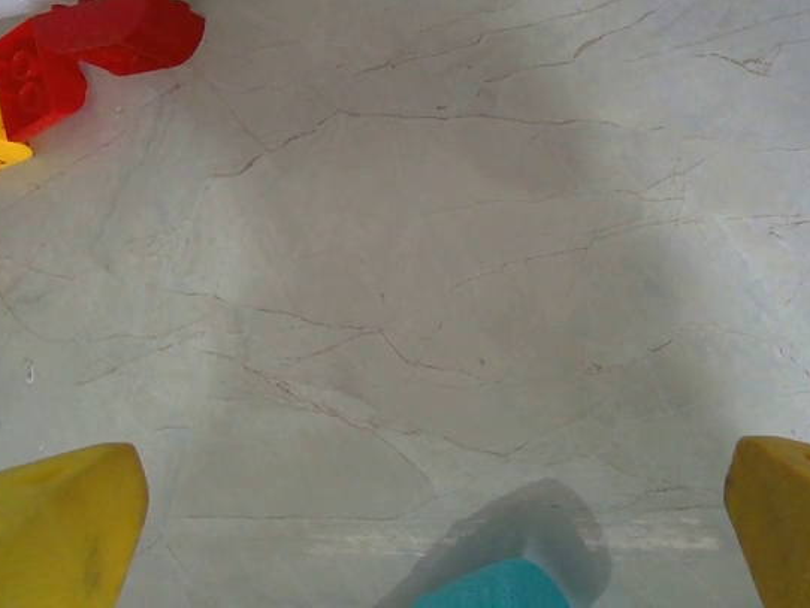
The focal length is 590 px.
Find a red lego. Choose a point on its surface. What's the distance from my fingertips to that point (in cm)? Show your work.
Where the fingertips would meet: at (434, 472), depth ≈ 9.3 cm
Red lego: at (135, 32), depth ≈ 22.8 cm
Ahead = object depth − fingertip depth = 22.8 − 9.3 = 13.5 cm
Right of the fingertips ≈ -11.5 cm
Down from the fingertips ≈ -12.1 cm
Distance = √(ahead² + right² + down²) = √(13.5² + (-11.5)² + (-12.1)²) = 21.5 cm
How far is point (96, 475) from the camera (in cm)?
8.1
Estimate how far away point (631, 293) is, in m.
0.189
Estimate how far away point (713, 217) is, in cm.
18.1
